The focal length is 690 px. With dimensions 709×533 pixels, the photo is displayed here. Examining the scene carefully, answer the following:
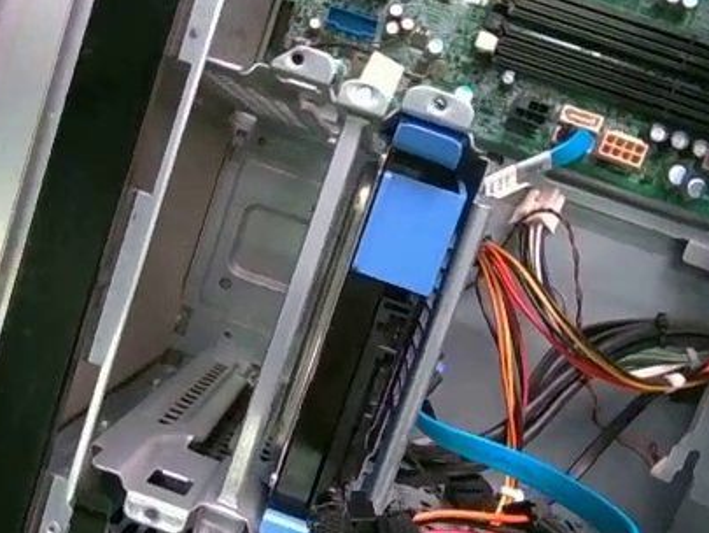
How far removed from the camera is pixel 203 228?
0.333m

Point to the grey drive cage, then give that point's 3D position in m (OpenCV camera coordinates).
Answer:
(195, 286), at (-0.078, 0.010, 0.336)

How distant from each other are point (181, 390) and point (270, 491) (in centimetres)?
9.3

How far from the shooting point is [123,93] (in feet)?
0.519

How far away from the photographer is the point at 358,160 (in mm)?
181

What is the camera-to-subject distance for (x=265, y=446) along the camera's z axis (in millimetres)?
188

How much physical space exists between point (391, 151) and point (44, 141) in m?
0.232

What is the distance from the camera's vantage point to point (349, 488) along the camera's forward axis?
0.188 meters

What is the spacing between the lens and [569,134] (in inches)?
11.36

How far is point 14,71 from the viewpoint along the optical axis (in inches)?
13.18

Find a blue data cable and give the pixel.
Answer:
[526,467]

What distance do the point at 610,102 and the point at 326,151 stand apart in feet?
0.416

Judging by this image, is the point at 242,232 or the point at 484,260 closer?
the point at 484,260

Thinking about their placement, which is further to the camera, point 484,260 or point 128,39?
point 484,260

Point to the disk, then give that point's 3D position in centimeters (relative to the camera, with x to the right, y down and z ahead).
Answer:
[408,221], at (1.3, -1.1, 17.5)

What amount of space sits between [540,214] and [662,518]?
161mm

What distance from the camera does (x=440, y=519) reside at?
0.178 metres

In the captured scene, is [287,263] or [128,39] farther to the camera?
[287,263]

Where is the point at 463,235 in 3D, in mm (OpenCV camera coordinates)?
(28, -8, 186)

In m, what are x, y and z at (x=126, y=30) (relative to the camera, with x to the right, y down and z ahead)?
(-0.052, -0.054, 0.157)
